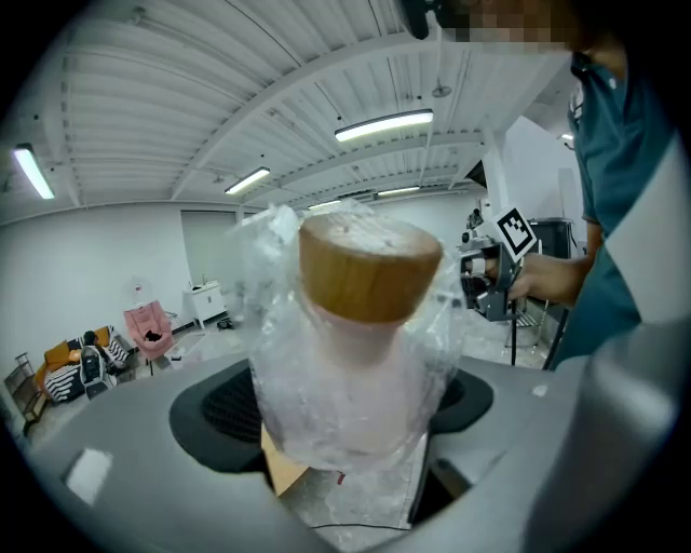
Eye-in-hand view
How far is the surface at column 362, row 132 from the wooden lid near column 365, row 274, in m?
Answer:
2.33 metres.
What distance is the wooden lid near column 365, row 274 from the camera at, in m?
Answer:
0.06 metres.
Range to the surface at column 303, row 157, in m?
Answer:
2.56 metres.
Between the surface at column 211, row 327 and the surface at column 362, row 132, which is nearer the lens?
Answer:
The surface at column 362, row 132.
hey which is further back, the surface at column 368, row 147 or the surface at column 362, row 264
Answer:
The surface at column 368, row 147.
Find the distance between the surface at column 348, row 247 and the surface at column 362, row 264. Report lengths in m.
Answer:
0.01 metres.
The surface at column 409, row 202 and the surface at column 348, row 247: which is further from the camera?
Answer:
The surface at column 409, row 202.
